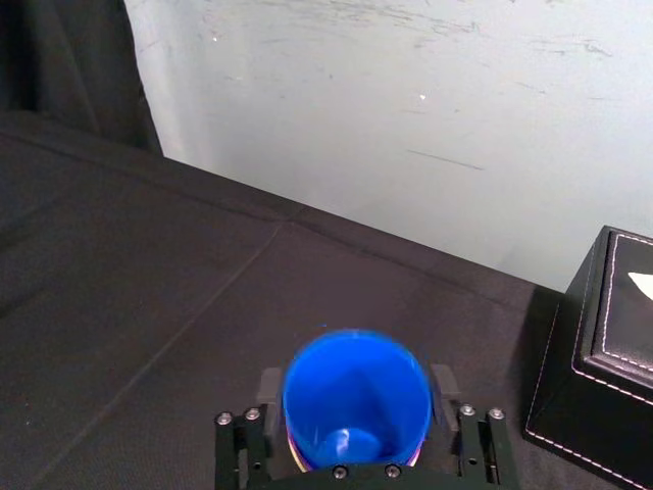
<question>Please tell me the depth of the spot at pixel <114, 253> as seen from the camera. (in inches)</question>
<answer>Approx. 15.9 inches</answer>
<question>depth from camera for the spot at pixel <67, 437>
(in inches)</question>
<answer>Approx. 10.5 inches</answer>
<question>Which one is less deep in the scene, the spot at pixel <449, 38> or the spot at pixel <8, 249>?</question>
<answer>The spot at pixel <8, 249></answer>
<question>In this picture, how far from the camera is the spot at pixel <307, 145>? (in inches)</question>
<answer>Approx. 29.7 inches</answer>
